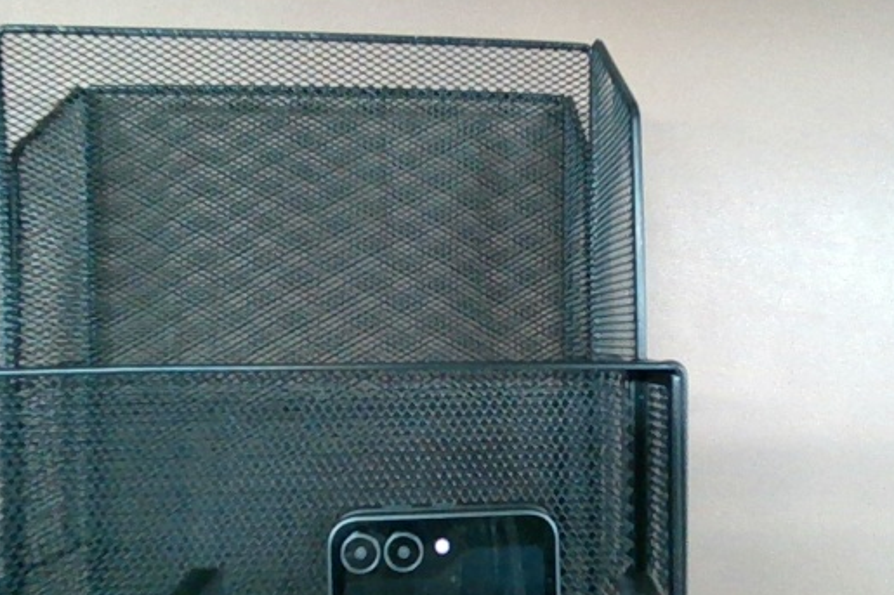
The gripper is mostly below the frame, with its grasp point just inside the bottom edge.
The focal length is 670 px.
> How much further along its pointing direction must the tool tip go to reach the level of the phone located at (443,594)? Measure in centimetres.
It's 4.5 cm.
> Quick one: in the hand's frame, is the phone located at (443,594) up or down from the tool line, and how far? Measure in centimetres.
You need 2.4 cm down.
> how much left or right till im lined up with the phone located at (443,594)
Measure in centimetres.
Best guess: 0.2 cm right.
